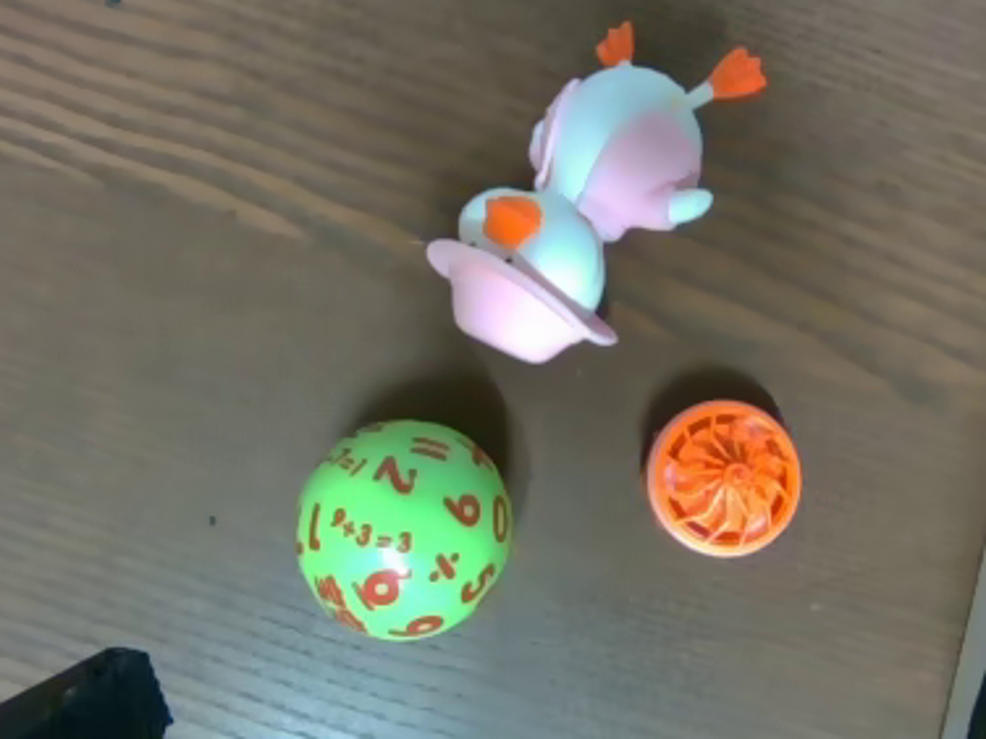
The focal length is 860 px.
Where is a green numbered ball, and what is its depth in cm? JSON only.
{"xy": [405, 533], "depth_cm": 23.1}
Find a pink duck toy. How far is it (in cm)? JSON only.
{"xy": [572, 213], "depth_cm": 26.6}
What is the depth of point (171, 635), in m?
0.28
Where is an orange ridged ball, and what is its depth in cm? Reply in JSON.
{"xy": [725, 473], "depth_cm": 27.9}
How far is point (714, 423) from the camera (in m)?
0.28
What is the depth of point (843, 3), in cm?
33.1
